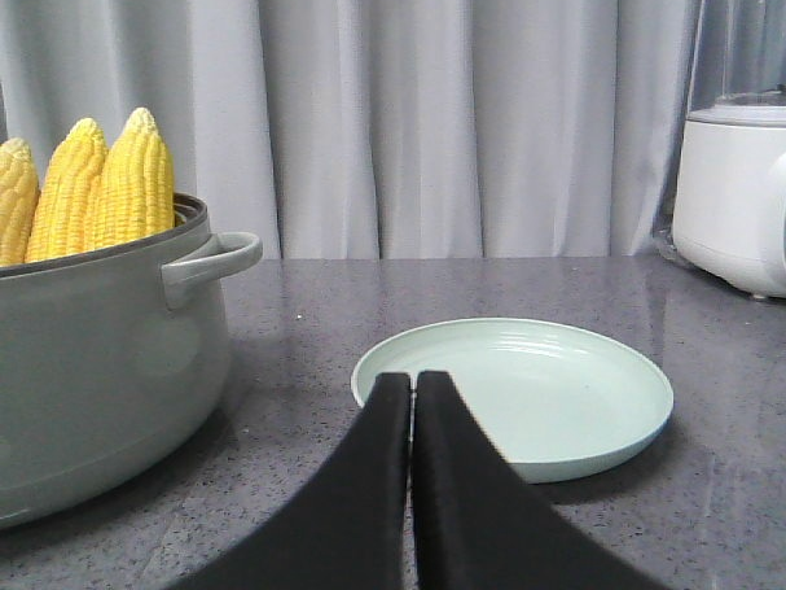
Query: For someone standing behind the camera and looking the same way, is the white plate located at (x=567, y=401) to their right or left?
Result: Right
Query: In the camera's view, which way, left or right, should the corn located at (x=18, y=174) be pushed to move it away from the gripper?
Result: Left
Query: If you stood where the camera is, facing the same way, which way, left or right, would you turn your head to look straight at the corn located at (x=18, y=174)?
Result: Left
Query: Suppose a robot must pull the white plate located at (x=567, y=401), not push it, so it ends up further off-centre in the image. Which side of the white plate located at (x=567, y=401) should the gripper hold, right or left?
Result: Right
